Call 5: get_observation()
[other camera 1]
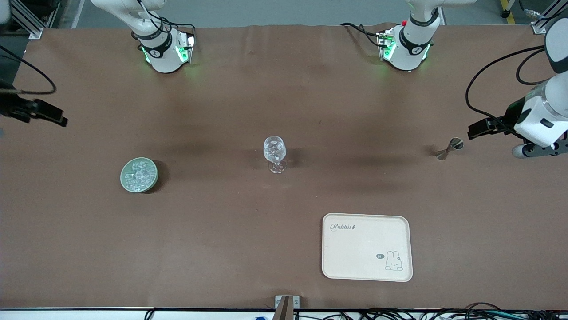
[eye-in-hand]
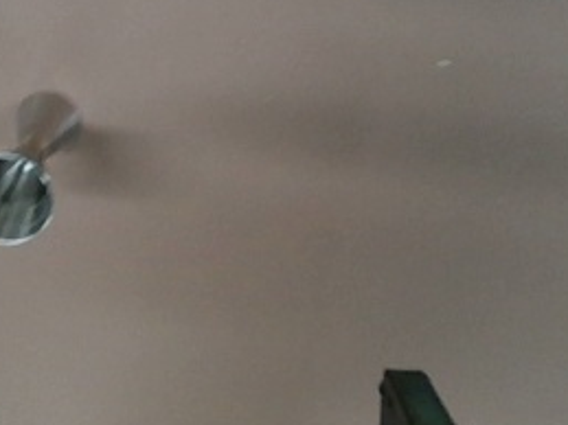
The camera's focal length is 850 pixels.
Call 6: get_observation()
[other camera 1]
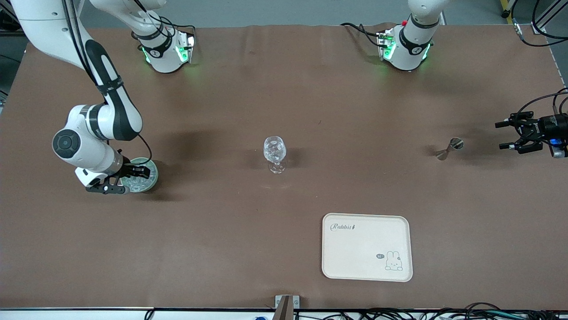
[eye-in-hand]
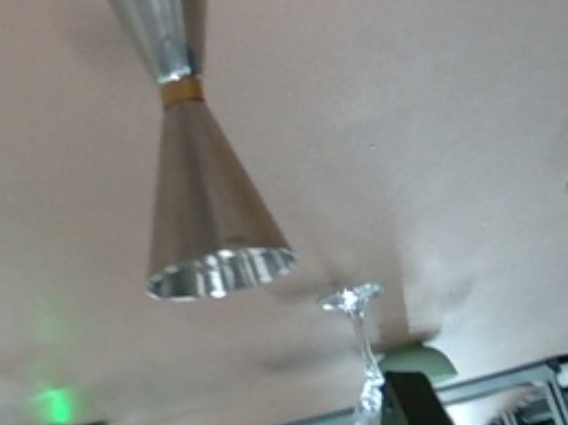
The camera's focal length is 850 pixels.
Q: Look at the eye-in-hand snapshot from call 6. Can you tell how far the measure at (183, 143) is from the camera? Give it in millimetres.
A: about 267 mm
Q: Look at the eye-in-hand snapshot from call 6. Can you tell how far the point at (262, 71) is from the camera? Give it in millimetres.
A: about 392 mm
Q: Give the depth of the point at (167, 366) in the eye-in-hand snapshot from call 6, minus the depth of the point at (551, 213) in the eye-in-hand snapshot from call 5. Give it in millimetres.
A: 482 mm
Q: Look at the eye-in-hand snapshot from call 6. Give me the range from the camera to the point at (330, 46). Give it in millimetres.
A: about 386 mm
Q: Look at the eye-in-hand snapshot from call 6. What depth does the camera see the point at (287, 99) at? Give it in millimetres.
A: about 428 mm
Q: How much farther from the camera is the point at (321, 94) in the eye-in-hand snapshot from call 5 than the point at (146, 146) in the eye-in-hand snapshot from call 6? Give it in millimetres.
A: 78 mm
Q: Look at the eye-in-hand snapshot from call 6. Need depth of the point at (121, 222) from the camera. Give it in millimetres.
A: about 534 mm
